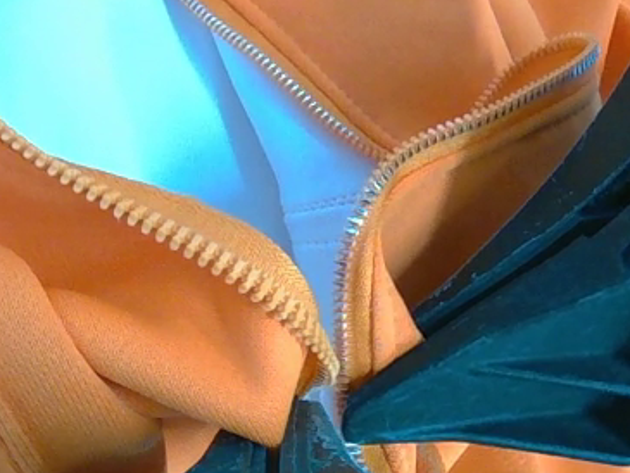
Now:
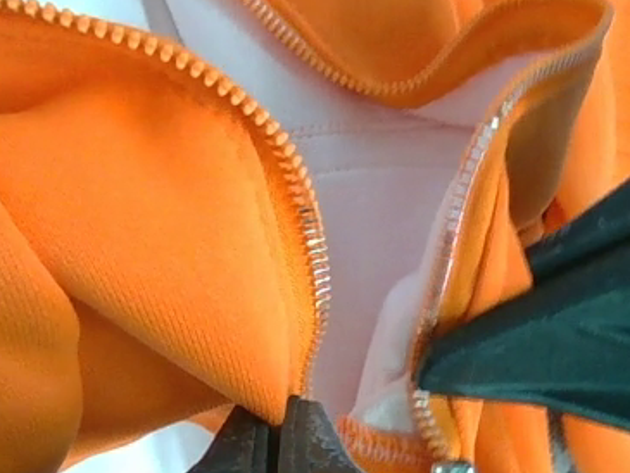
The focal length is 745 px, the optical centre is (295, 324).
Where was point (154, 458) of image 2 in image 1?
out of view
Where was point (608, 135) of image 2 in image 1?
out of view
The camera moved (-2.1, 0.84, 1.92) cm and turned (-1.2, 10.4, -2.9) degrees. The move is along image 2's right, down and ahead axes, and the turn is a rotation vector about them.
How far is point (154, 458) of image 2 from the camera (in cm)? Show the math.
Same point in image 1: out of view, so can't triangulate
Depth by eye ≈ 22.0 cm
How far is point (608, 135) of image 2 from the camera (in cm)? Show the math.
Same point in image 1: out of view, so can't triangulate
Depth by eye ≈ 30.6 cm
